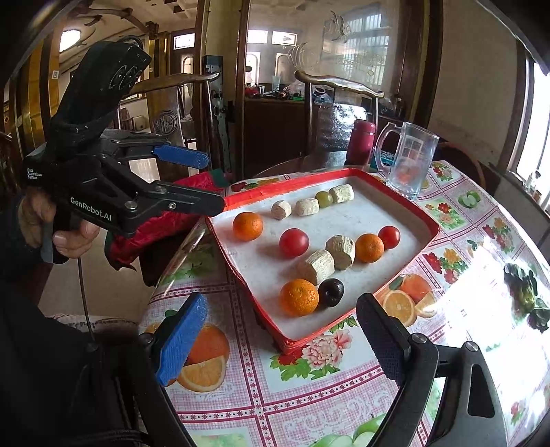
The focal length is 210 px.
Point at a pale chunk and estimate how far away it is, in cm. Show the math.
Position in the image: (340, 246)
Edges: (334, 235), (350, 265)
Size in the image = √((350 − 334)² + (265 − 235)²) = 34 px
True size ≈ 3.6 cm
Depth = focal length × true size / size in the image = 210 × 3.6 / 34 = 22.2 cm
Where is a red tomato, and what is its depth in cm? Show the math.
Position in the image: (293, 242)
Edges: (280, 247), (308, 237)
Size in the image = √((308 − 280)² + (247 − 237)²) = 30 px
True size ≈ 3.2 cm
Depth = focal length × true size / size in the image = 210 × 3.2 / 30 = 22.4 cm
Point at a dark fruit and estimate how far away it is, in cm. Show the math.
Position in the image: (331, 289)
Edges: (331, 278), (331, 307)
Size in the image = 307 − 278 = 29 px
True size ≈ 2.7 cm
Depth = focal length × true size / size in the image = 210 × 2.7 / 29 = 19.6 cm
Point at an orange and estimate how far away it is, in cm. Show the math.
Position in the image: (298, 294)
Edges: (280, 301), (318, 294)
Size in the image = √((318 − 280)² + (301 − 294)²) = 39 px
True size ≈ 3.3 cm
Depth = focal length × true size / size in the image = 210 × 3.3 / 39 = 17.8 cm
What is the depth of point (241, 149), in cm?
122.1
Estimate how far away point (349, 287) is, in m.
0.214
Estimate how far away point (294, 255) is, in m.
0.229
